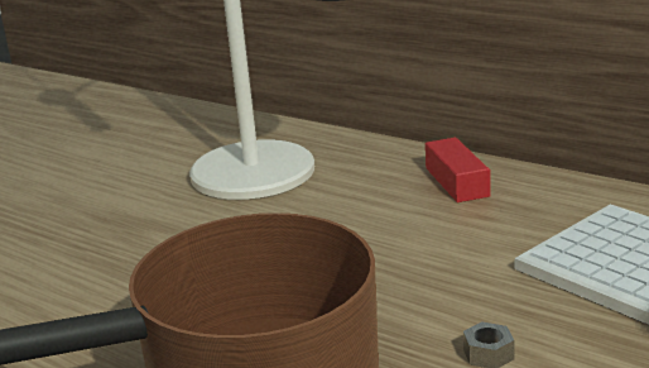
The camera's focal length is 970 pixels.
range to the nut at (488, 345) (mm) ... 703
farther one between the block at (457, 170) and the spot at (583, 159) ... spot at (583, 159)
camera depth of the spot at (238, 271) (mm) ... 760
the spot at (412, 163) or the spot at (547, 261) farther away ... spot at (412, 163)
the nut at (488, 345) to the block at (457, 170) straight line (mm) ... 275
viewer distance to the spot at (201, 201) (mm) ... 999
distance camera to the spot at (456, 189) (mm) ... 943
